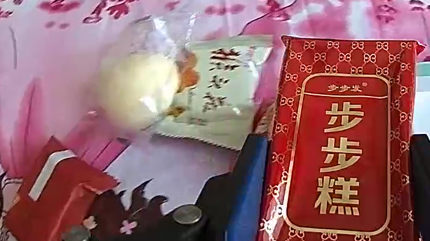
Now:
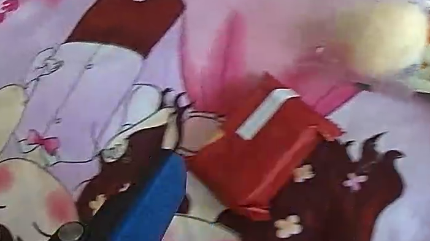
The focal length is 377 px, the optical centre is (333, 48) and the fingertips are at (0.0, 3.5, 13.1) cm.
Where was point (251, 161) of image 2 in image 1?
[40, 219]
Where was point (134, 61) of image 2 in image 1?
out of view
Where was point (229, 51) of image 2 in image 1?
[30, 120]
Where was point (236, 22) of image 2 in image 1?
[35, 92]
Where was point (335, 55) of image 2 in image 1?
[101, 113]
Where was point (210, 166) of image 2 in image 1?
[14, 226]
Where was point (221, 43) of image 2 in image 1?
[24, 113]
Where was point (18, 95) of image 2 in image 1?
out of view
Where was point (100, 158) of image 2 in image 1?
out of view
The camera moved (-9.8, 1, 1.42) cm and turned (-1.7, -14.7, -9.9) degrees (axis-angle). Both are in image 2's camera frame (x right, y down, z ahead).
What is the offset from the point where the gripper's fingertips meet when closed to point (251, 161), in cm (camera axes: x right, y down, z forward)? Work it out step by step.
Match in image 1: (40, 219)
Lens distortion: too large to triangulate
Estimated depth ≈ 17.7 cm
Right of the camera ≈ -4.0 cm
Down from the camera ≈ 5.6 cm
From the fingertips = (right, down, depth) - fingertips = (-4.0, 5.6, 17.7) - (0.0, 3.5, 13.1) = (-4.0, 2.1, 4.6) cm
Between the fingers? no
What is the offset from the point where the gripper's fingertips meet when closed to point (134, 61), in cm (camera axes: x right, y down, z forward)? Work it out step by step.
Match in image 1: out of view, so can't triangulate
Estimated depth ≈ 22.3 cm
Right of the camera ≈ -13.1 cm
Down from the camera ≈ 0.9 cm
From the fingertips = (right, down, depth) - fingertips = (-13.1, 0.9, 22.3) - (0.0, 3.5, 13.1) = (-13.1, -2.6, 9.2) cm
Between the fingers? no
